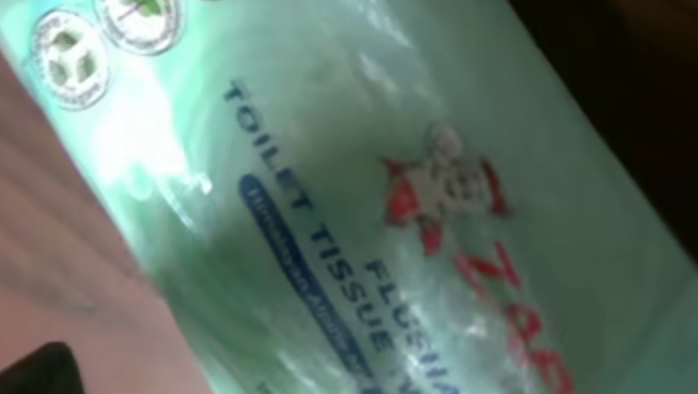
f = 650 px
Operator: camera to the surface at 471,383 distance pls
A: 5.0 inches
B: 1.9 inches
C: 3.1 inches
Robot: C: 3.1 inches
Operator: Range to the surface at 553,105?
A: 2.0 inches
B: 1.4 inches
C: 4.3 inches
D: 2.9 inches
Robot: D: 2.9 inches
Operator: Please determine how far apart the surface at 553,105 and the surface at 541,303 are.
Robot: 0.9 inches
